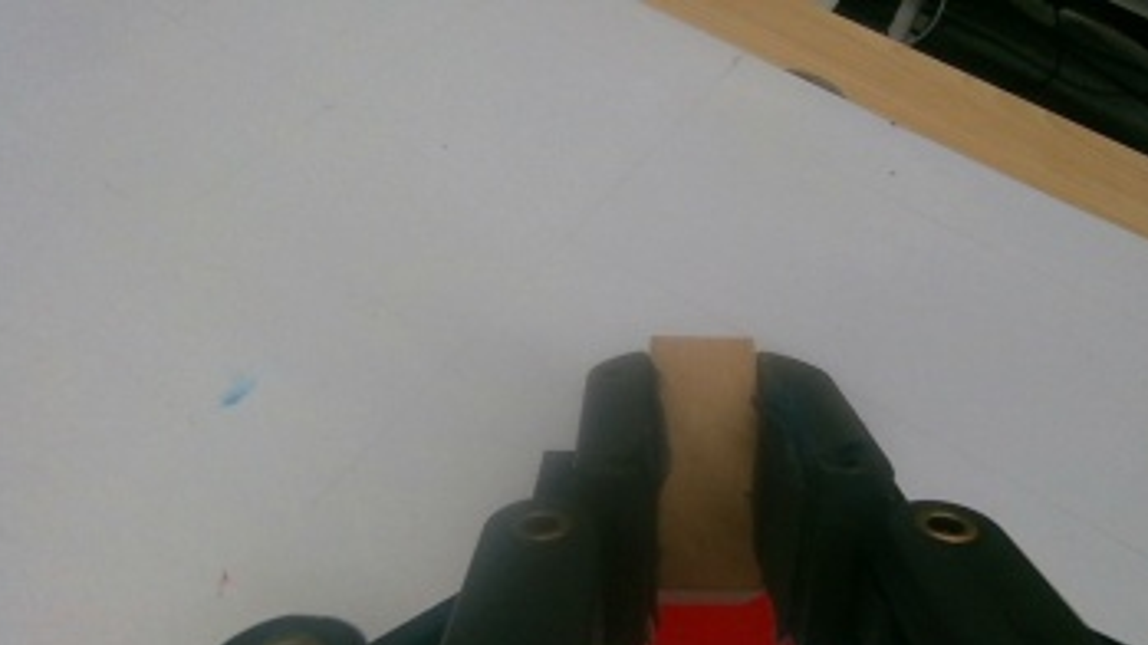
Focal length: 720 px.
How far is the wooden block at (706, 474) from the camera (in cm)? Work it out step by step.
Actual size ≈ 3.4 cm
Edge pixels: (703, 339), (710, 592)
Size in the image = √((710 - 703)² + (592 - 339)²) = 253 px
Depth = focal length · actual size / size in the image = 720 · 3.4 / 253 = 9.7 cm
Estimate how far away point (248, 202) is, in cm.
26.3
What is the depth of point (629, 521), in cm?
7.7
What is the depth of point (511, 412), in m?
0.232
